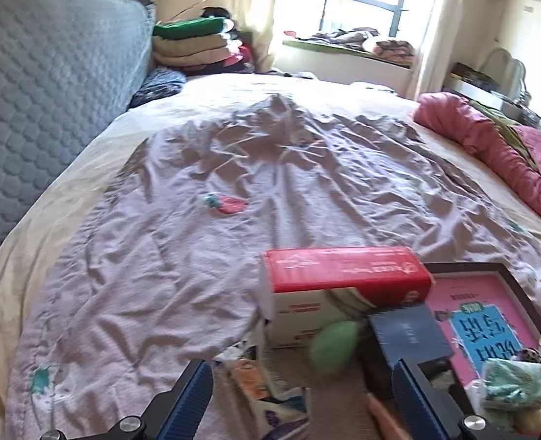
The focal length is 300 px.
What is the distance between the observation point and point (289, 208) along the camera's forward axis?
509 mm

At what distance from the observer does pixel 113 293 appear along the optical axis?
0.325 meters

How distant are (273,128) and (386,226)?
0.351m

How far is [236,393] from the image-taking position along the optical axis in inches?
9.51

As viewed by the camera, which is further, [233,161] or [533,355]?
[233,161]

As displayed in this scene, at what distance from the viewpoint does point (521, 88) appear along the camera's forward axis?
2056mm

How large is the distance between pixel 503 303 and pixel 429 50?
10.003 ft

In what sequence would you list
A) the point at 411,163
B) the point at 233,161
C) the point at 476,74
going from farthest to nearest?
the point at 476,74
the point at 411,163
the point at 233,161

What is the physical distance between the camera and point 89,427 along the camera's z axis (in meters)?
0.191

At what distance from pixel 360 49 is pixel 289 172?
9.429 feet

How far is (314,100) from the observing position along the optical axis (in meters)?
1.201

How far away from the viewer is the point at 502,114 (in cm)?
118.8

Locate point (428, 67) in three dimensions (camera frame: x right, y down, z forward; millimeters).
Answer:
(1521, -1676, 2516)

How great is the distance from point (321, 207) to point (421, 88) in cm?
290.6

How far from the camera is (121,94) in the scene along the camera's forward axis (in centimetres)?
103.2

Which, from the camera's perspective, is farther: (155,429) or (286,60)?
(286,60)

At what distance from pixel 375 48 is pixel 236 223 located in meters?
2.959

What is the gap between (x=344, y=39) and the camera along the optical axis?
275.5 cm

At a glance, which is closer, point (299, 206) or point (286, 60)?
point (299, 206)

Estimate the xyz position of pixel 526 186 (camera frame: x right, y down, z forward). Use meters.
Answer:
(0.838, -0.167, 0.737)

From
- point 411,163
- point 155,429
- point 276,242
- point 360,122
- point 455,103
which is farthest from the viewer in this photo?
point 455,103

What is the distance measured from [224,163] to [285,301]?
38.9 centimetres

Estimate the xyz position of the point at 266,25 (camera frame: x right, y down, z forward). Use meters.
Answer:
(-0.084, -1.685, 2.184)
